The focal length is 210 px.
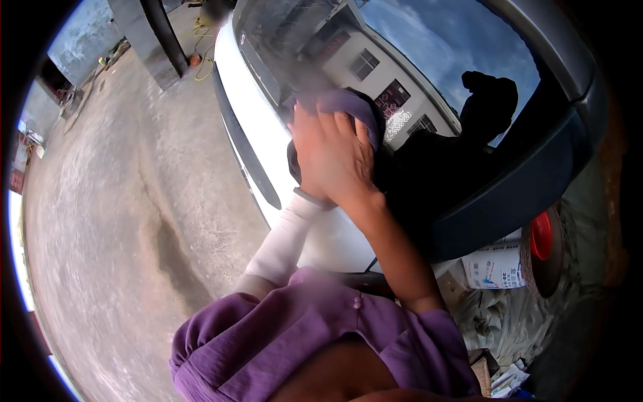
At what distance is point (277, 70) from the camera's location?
2.099 ft

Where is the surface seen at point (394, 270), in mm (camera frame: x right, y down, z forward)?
(112, 105, 292)

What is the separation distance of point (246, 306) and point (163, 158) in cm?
191.8

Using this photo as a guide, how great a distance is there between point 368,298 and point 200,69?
2470mm

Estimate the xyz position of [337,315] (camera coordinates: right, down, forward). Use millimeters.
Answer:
(19, 143, 231)

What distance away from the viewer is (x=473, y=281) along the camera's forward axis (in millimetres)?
1304

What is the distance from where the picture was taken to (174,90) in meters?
1.535

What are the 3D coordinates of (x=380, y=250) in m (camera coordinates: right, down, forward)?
(0.086, 0.071, 0.288)

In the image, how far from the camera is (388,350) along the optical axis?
0.169 metres

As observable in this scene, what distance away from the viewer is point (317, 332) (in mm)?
183

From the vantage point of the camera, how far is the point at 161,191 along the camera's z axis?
4.656 ft

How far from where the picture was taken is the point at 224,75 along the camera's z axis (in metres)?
0.493

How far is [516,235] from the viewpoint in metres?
1.101

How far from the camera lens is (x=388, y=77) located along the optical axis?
0.703m

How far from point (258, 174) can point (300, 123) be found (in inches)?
8.50
